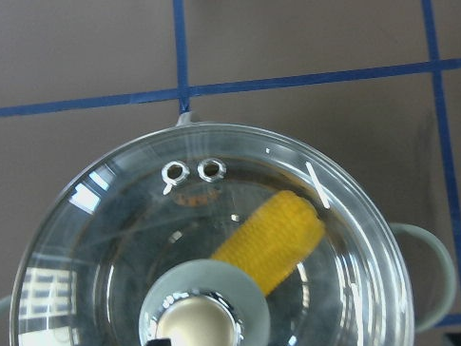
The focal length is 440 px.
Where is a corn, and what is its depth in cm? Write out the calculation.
Position in the image: (283, 230)
Endpoints: (249, 219), (295, 264)
Size in pixels = √((295 − 249)² + (264 − 219)²) = 64 px
Actual size ≈ 4.7 cm
Depth = focal length × actual size ÷ size in pixels = 440 × 4.7 ÷ 64 = 32.3 cm
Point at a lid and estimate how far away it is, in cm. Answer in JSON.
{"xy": [304, 305], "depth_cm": 35.8}
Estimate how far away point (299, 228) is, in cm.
31.2
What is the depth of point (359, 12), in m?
0.429
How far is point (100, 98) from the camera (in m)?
0.421
